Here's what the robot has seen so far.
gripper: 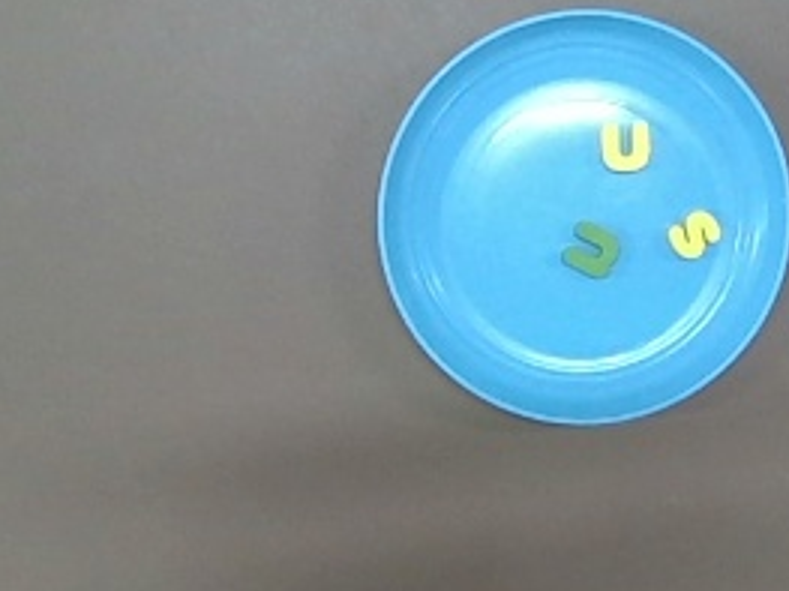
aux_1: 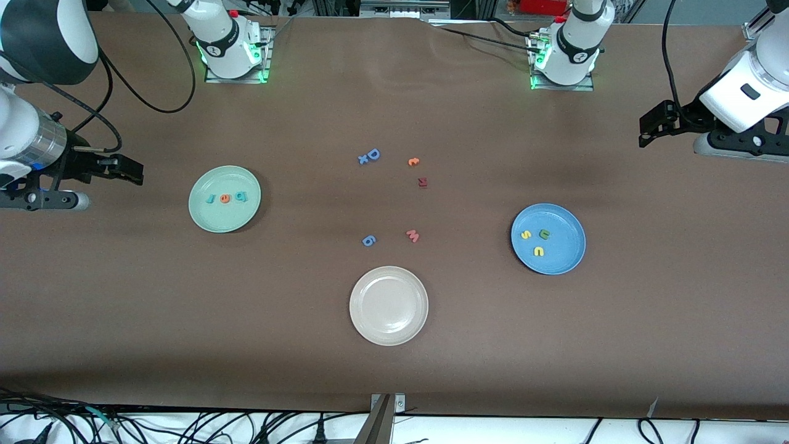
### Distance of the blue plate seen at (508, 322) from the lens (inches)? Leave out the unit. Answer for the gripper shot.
22.7

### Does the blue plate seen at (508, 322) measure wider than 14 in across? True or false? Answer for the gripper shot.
False

